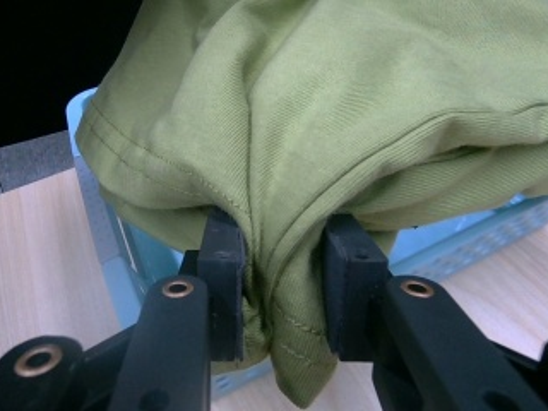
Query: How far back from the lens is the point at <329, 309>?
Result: I'd estimate 8.5 cm.
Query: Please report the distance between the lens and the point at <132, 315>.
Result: Maybe 14.8 cm.
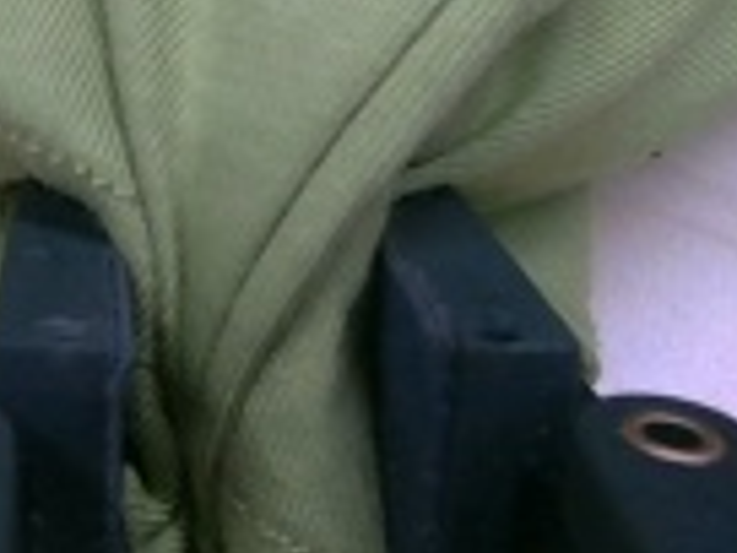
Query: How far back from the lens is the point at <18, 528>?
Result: I'd estimate 6.3 cm.
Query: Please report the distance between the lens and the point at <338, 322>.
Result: Maybe 8.8 cm.
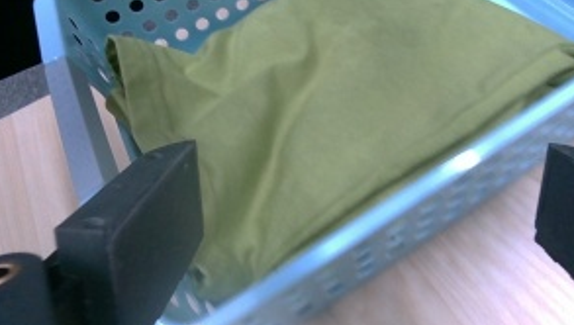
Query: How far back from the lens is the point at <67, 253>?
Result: I'd estimate 6.7 cm.
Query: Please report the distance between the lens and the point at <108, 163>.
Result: Maybe 16.7 cm.
